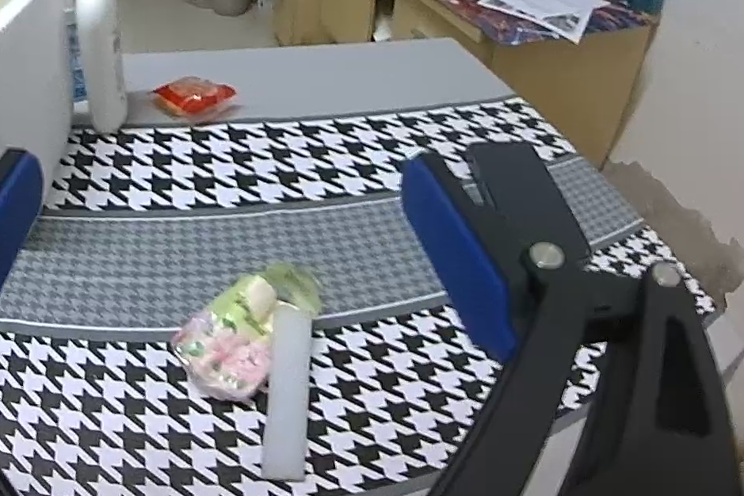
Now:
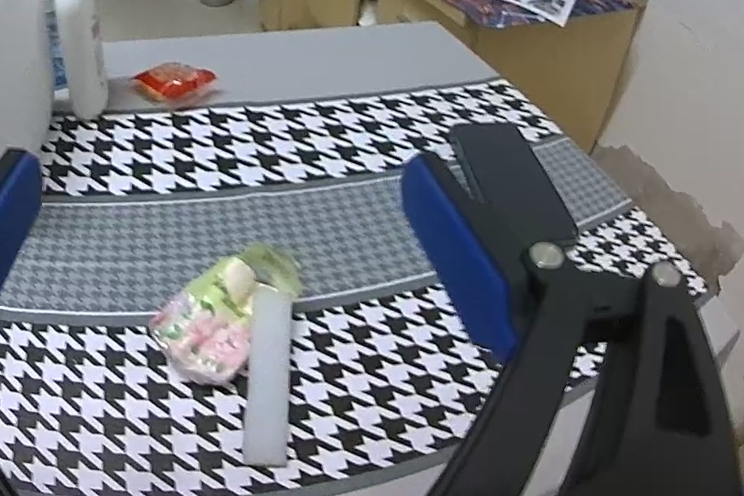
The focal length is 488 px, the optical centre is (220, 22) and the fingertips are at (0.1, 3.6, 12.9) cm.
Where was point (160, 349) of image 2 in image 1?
[181, 365]
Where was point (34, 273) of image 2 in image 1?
[53, 288]
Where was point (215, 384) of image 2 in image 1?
[235, 400]
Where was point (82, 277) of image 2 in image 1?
[102, 292]
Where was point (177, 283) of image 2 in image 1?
[198, 299]
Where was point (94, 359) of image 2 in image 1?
[114, 374]
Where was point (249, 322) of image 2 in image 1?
[270, 339]
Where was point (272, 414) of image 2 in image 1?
[291, 430]
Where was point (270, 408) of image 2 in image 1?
[290, 424]
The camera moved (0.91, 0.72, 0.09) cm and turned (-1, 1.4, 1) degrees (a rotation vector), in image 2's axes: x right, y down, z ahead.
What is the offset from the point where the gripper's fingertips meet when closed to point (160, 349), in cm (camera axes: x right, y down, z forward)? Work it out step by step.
Match in image 1: (181, 365)
Lens distortion: too large to triangulate
Estimated depth ~ 21.2 cm
Right of the camera ~ -3.1 cm
Down from the camera ~ 17.1 cm
Offset = (right, down, depth) - fingertips = (-3.1, 17.1, 21.2) - (0.1, 3.6, 12.9) = (-3.2, 13.5, 8.3) cm
If I closed now, would that point be between the fingertips? no
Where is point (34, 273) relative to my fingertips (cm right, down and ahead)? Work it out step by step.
Match in image 1: (53, 288)
Lens distortion: too large to triangulate
Estimated depth ~ 27.7 cm
Right of the camera ~ -12.4 cm
Down from the camera ~ 16.8 cm
Offset = (right, down, depth) - fingertips = (-12.4, 16.8, 27.7) - (0.1, 3.6, 12.9) = (-12.5, 13.2, 14.8) cm
If I closed now, would that point be between the fingertips? no
